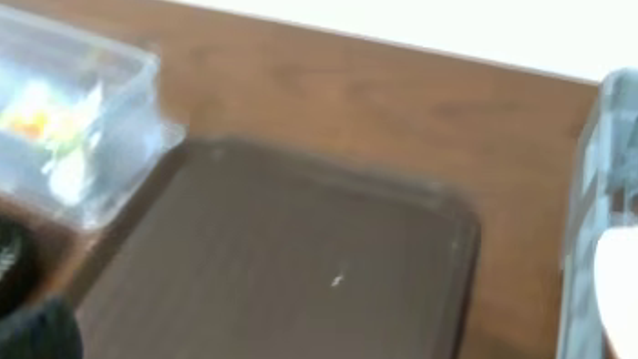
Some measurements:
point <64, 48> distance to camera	60 cm
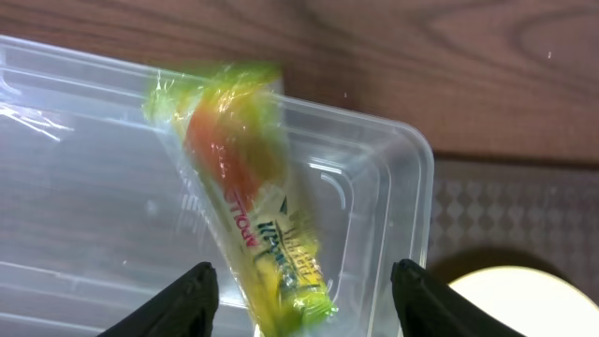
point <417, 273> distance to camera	8 cm
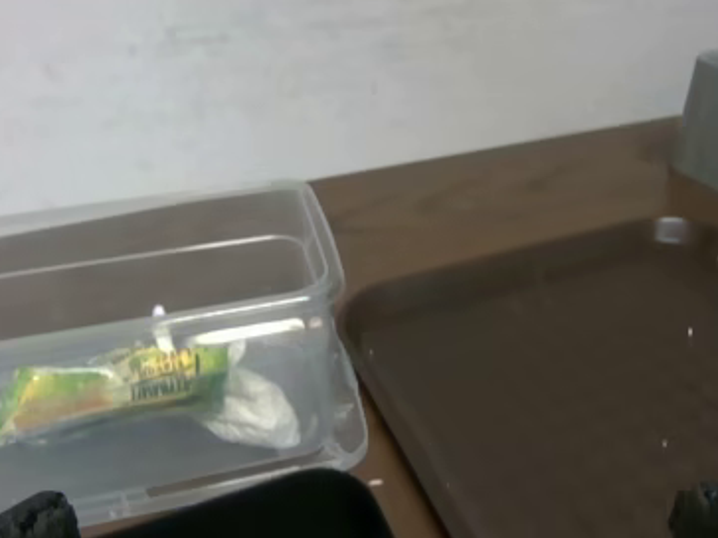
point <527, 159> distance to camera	64 cm
